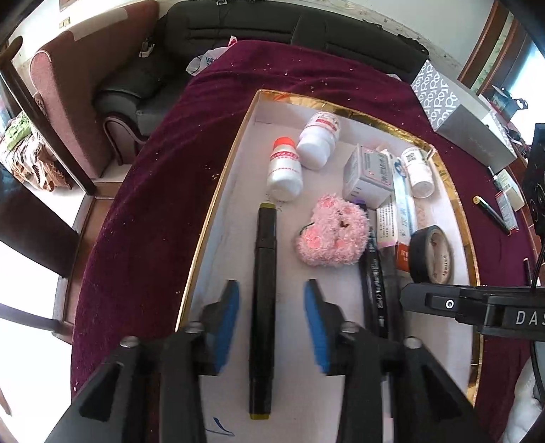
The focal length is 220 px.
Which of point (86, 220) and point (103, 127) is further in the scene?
point (103, 127)

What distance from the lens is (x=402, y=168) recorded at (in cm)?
20.0

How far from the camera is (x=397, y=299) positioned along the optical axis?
0.133 m

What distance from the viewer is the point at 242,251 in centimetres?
14.8

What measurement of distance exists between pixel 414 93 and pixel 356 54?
2.913ft

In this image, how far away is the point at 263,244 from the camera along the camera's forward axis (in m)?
0.141

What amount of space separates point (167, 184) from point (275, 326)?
0.130 metres

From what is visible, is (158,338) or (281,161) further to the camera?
(281,161)

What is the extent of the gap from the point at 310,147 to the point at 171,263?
141 mm

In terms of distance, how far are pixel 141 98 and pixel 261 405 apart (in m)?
1.107

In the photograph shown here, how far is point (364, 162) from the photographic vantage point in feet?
0.548

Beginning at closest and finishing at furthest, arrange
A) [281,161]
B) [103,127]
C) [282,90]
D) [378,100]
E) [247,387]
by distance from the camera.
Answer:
[247,387], [281,161], [282,90], [378,100], [103,127]

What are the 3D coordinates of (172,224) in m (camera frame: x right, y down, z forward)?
(-0.071, 0.002, 0.143)

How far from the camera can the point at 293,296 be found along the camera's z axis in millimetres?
138

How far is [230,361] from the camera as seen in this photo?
11.1 cm

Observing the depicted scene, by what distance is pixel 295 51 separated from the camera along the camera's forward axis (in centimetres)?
39.0

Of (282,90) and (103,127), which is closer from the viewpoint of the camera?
(282,90)

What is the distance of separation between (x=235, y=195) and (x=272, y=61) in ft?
1.097

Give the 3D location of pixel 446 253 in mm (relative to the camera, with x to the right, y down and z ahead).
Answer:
(165, 27, 156)

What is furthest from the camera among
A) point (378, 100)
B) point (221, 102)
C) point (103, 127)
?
point (103, 127)

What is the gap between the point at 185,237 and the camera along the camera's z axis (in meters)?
0.142

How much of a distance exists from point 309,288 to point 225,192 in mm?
81

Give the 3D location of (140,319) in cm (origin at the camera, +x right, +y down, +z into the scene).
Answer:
(-8.4, 6.1, 11.0)
